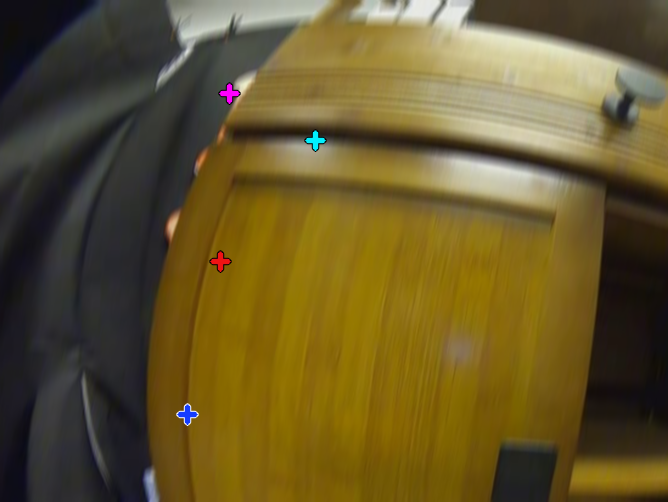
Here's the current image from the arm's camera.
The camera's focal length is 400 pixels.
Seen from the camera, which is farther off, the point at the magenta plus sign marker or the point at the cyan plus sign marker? point at the magenta plus sign marker
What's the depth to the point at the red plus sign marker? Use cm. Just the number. 24
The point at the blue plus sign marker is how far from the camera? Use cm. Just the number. 23
